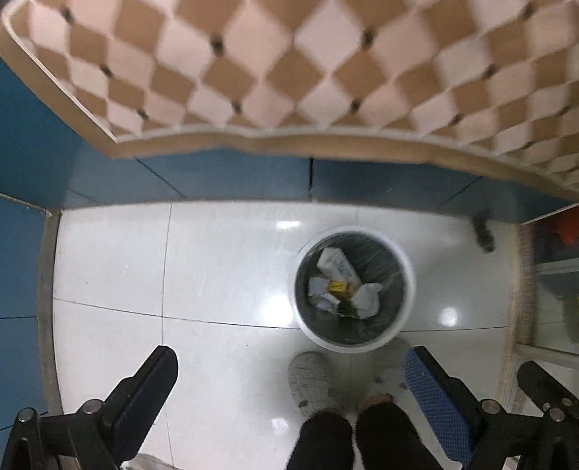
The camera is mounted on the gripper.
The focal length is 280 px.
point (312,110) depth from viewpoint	11.0 inches
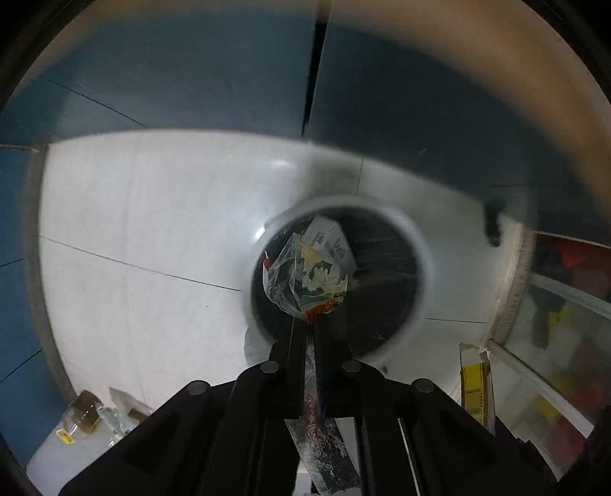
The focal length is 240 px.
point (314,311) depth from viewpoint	4.7 inches
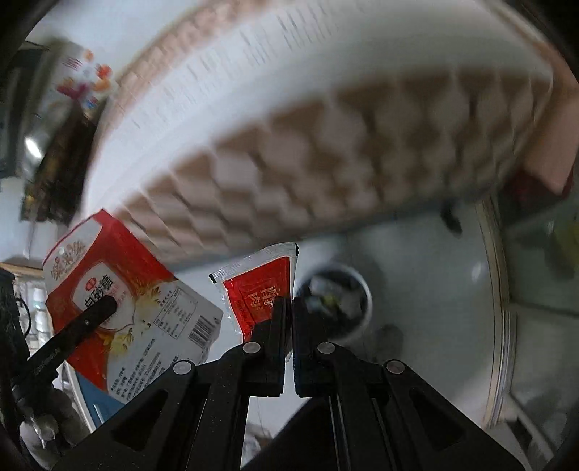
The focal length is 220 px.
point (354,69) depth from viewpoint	4.9 inches
